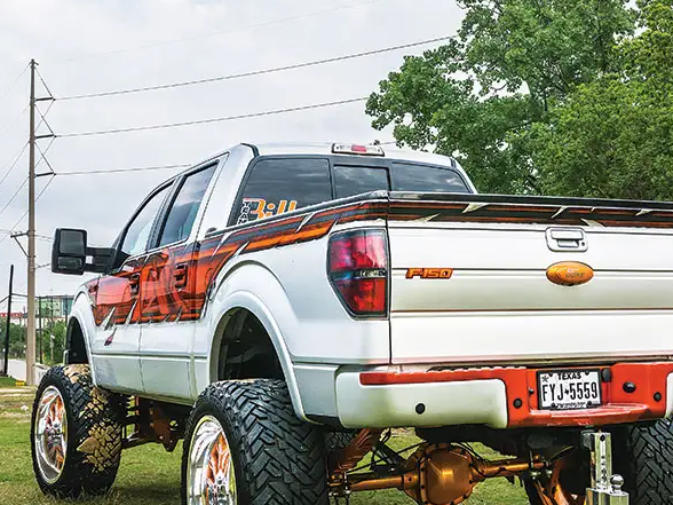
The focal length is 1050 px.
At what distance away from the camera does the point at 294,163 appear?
19.7 feet

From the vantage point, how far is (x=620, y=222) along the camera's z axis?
14.8ft

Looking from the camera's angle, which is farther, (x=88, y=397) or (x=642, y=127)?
(x=642, y=127)

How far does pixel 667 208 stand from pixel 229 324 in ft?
6.94

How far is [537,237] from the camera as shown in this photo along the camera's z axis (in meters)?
4.28

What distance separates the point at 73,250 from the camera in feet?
23.1

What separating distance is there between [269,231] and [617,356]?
1580 millimetres

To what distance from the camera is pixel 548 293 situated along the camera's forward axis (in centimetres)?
426

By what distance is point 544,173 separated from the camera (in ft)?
88.4

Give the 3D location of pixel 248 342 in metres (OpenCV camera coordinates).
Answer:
(-0.45, 0.46, 5.36)

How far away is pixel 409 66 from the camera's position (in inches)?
1369

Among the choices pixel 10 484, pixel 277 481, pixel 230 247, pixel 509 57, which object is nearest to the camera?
pixel 277 481

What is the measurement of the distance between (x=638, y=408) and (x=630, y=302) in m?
0.45

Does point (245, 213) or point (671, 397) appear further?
point (245, 213)

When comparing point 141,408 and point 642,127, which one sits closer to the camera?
point 141,408

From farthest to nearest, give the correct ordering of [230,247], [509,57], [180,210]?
1. [509,57]
2. [180,210]
3. [230,247]

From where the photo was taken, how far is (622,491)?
444 centimetres

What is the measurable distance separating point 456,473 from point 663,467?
3.96ft

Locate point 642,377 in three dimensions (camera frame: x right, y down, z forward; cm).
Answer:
(127, 52, 436)

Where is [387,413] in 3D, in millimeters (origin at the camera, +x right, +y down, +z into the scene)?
(187, 593, 3854)

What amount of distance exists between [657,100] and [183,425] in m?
23.6

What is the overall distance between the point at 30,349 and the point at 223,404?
35.6 meters

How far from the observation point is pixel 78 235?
7.07m
